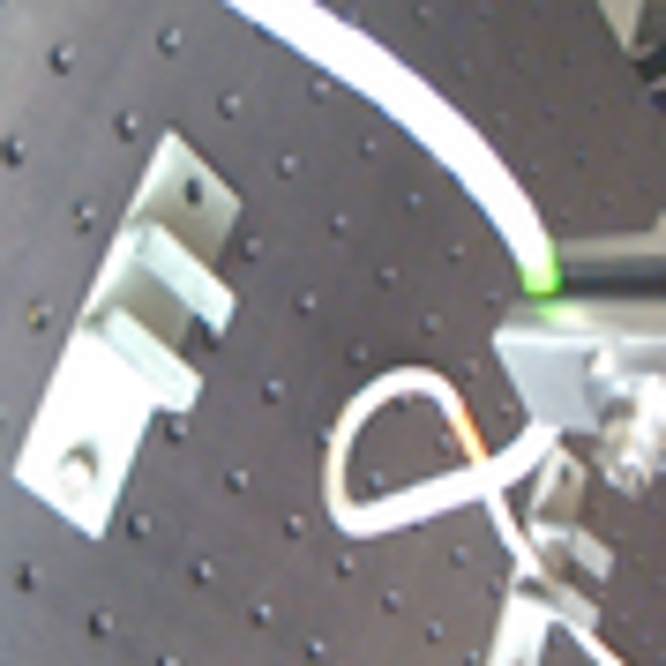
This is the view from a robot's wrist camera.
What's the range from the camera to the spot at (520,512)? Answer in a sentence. I'd say 32.4 centimeters.
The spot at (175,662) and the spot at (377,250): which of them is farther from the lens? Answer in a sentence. My answer is the spot at (377,250).
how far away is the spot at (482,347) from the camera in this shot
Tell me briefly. Estimated at 31.1 centimeters.
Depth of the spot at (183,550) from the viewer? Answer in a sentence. The spot at (183,550) sits about 23.7 centimeters away.
